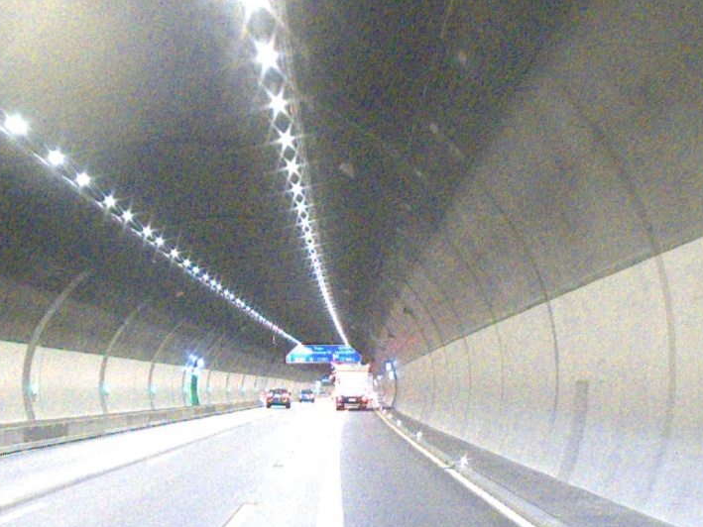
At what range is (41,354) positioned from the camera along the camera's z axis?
67195 mm

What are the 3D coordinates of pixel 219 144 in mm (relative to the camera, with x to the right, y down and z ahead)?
(-3815, -3281, 46831)

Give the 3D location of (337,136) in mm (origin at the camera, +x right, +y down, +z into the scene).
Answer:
(-332, -2814, 37602)

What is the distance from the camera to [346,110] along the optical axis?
33386 mm

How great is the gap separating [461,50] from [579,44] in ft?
15.4

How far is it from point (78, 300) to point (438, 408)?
16.7 meters

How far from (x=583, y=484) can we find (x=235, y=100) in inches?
658

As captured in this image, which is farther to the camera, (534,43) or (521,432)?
(521,432)

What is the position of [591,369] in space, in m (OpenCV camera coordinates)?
(3.80, 1.60, 25.32)

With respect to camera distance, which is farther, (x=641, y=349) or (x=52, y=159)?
(x=52, y=159)

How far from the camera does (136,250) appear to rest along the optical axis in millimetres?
68021

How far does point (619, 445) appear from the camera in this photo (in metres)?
22.0

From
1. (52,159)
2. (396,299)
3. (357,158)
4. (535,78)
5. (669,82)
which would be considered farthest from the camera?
(396,299)

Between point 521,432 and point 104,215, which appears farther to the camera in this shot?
point 104,215

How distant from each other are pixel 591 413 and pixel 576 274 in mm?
2120

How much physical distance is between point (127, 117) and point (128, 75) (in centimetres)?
529

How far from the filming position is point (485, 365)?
43.7 m

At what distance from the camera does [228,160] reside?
4928cm

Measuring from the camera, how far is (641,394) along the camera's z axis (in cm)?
2110

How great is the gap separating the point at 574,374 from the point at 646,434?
6890 mm

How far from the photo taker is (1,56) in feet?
107

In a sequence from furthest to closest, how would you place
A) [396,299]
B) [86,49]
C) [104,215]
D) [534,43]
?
[396,299]
[104,215]
[86,49]
[534,43]

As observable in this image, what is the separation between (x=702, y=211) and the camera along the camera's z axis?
16.8 metres
